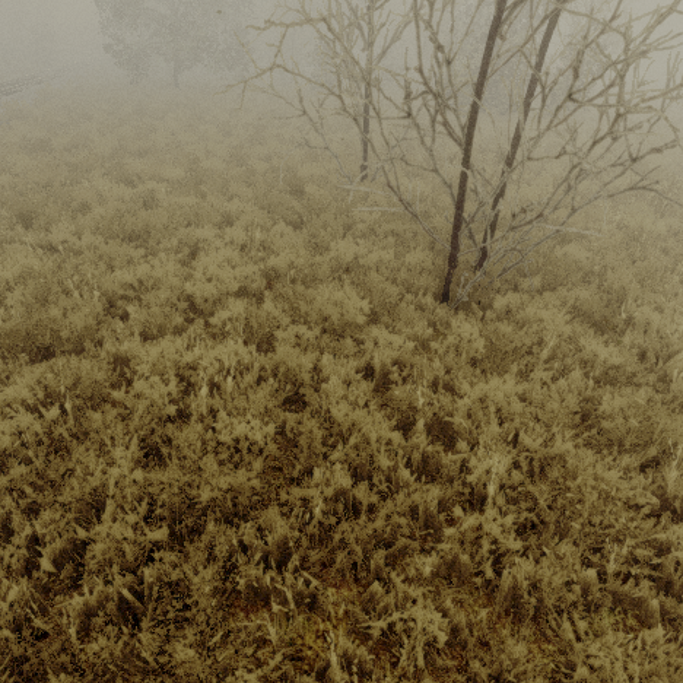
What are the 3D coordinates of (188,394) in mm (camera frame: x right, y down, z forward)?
(-1585, 539, 4756)

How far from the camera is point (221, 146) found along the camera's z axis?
1298cm

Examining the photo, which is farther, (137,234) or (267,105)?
(267,105)

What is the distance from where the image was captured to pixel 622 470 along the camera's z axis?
383cm

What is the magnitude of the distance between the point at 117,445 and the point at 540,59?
249 inches

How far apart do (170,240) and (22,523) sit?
5.26 metres

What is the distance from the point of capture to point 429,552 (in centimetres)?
359

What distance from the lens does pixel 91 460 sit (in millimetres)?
3325

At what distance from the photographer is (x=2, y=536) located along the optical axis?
321cm

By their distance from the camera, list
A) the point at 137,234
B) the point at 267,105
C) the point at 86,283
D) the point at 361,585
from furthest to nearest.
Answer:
the point at 267,105
the point at 137,234
the point at 86,283
the point at 361,585

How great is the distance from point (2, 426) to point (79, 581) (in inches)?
54.8

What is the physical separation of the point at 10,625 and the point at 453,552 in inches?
108

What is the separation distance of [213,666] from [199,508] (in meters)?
1.16

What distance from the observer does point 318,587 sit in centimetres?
298

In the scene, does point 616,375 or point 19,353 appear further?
point 616,375

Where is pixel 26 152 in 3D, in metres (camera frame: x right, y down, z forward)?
(-9.41, -5.64, 12.59)

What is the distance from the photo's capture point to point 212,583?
2875mm

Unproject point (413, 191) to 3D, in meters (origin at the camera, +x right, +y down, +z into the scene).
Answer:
(1.42, -3.02, 9.31)

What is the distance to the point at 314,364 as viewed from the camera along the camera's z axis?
4.94m

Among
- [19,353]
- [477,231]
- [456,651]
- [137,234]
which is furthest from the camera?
[477,231]

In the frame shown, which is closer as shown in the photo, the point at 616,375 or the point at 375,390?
the point at 375,390

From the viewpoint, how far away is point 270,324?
17.2 feet
